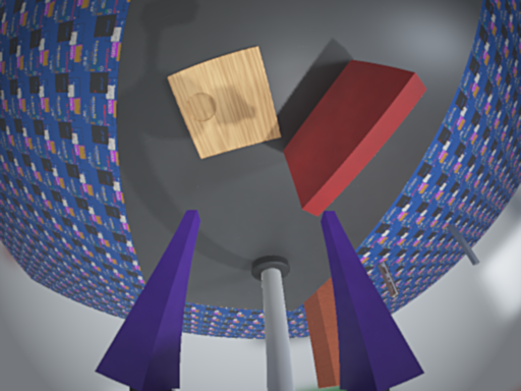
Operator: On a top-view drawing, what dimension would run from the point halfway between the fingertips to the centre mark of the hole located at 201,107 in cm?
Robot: 7 cm.
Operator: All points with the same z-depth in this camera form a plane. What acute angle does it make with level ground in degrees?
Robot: 38 degrees.
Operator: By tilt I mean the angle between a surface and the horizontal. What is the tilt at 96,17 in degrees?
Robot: 0 degrees.
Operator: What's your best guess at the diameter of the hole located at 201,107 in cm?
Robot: 4 cm.
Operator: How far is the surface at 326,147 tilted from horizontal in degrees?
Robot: 90 degrees.
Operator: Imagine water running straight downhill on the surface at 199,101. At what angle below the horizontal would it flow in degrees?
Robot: 0 degrees.
